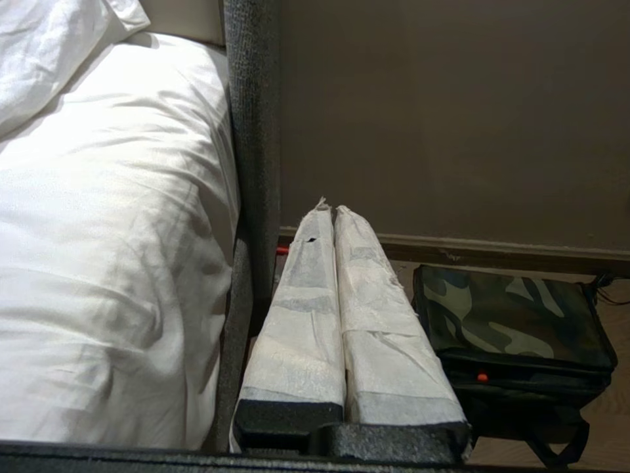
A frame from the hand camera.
**What's the distance from my viewpoint to point <214, 278>? [centimeters]**
50.6 cm.

**What's the distance from my viewpoint to point <214, 216>? [centimeters]**
48.6 cm.

**What's the distance from my viewpoint to point <195, 323>? [centimeters]**
41.9 cm.

**What's the distance from my viewpoint to point <251, 116>? [centimeters]**
55.2 cm.

**What's the distance from my viewpoint to point <292, 146>? [centimeters]**
90.7 cm.

**What's the distance from my viewpoint to point <576, 32>? [centimeters]**
72.4 cm.

**Depth to point <92, 203>, please. [centimeters]**
33.4 cm.

